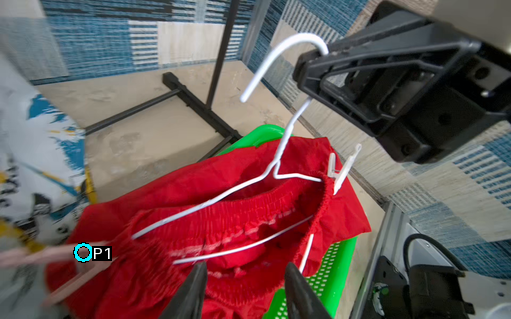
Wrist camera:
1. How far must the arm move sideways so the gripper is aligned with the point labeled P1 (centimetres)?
14.1 cm left.
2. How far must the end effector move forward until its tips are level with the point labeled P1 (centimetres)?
4.0 cm.
